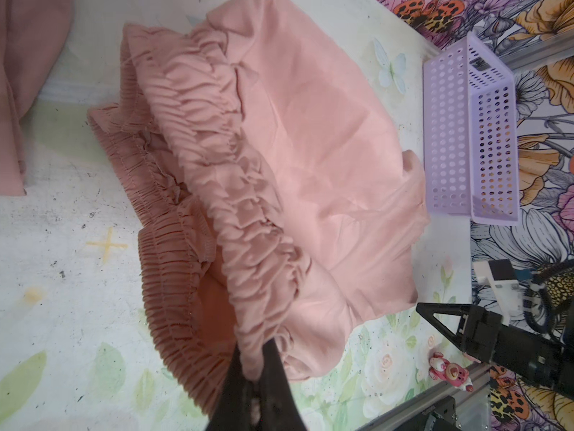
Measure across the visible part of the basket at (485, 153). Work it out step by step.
Actual size ≈ 32.9 cm
Edges: (467, 34), (472, 220)
Size in pixels = sqrt((472 - 467)^2 + (220 - 34)^2) = 186 px
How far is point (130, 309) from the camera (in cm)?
23.6
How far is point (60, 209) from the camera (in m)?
0.212
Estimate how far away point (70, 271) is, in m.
0.214
